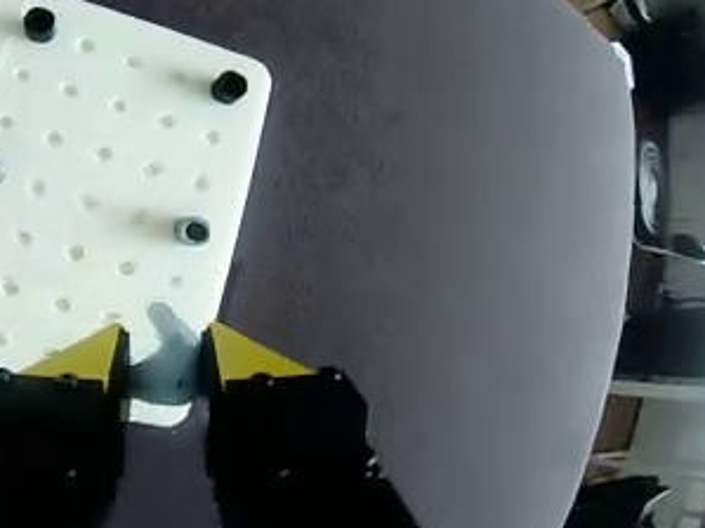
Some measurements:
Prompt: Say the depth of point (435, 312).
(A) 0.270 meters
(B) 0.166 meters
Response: (A)

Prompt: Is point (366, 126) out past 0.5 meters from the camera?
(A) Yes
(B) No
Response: (B)

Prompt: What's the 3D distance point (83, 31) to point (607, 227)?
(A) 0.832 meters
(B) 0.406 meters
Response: (B)

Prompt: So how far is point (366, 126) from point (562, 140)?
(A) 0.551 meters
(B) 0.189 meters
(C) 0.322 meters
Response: (B)

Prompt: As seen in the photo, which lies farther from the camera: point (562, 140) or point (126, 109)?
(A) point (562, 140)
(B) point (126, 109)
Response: (A)

